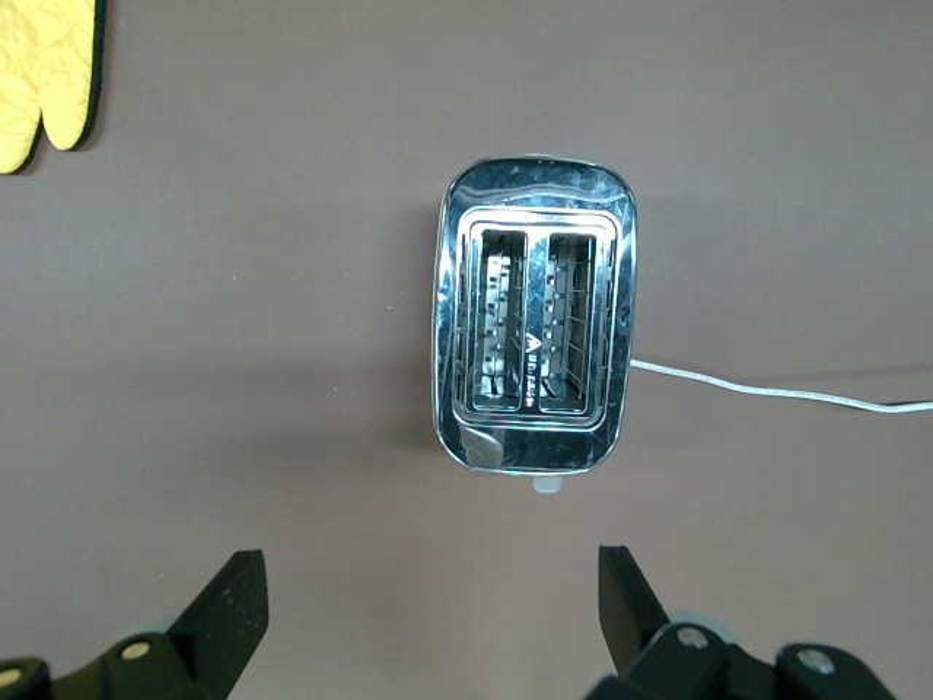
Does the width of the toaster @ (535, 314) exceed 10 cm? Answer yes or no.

yes

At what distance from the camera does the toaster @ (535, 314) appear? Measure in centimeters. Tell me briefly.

42.9 cm.

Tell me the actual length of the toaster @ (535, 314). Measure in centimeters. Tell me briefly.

24.4 cm.

